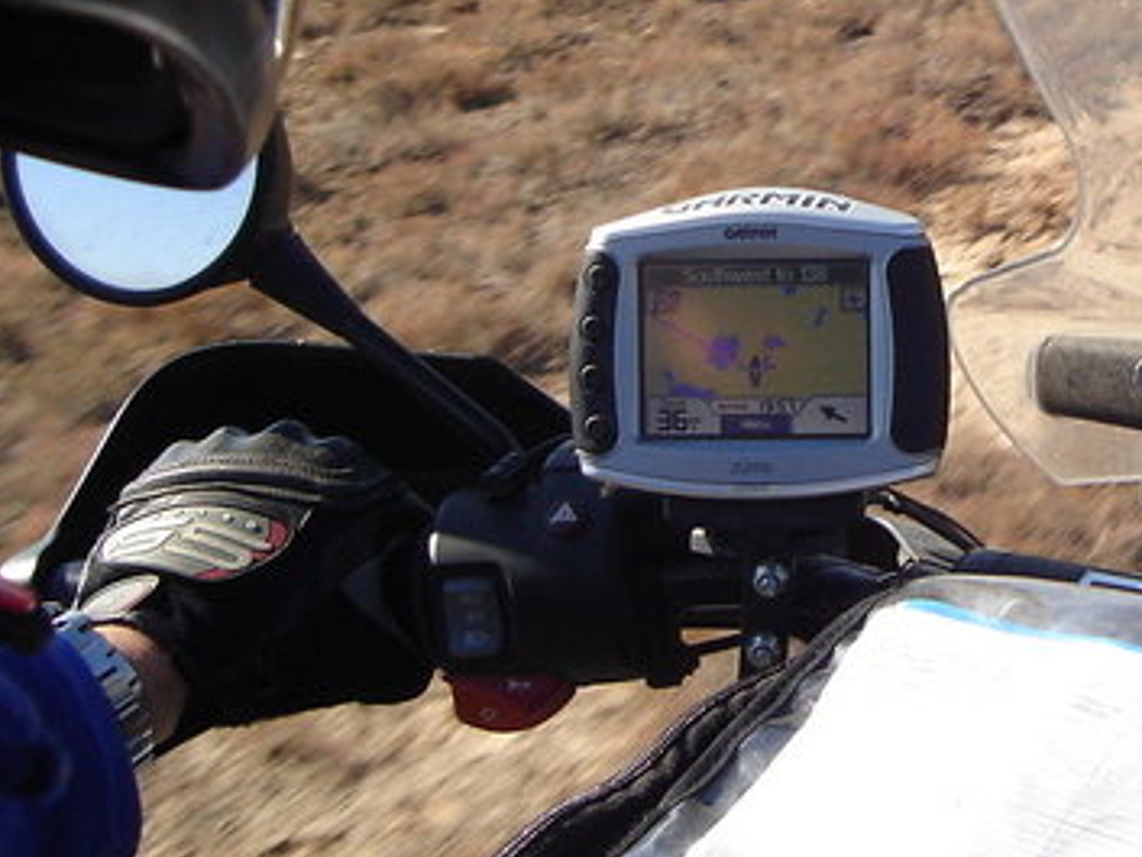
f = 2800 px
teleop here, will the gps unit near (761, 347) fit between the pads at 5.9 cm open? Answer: No
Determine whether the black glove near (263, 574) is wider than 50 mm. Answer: Yes
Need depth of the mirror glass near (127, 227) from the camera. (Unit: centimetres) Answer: 101.9 cm
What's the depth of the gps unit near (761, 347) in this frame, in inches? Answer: 37.7 in
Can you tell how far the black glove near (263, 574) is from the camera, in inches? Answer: 37.9 in
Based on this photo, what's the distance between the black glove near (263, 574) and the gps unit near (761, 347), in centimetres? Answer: 18.9 cm
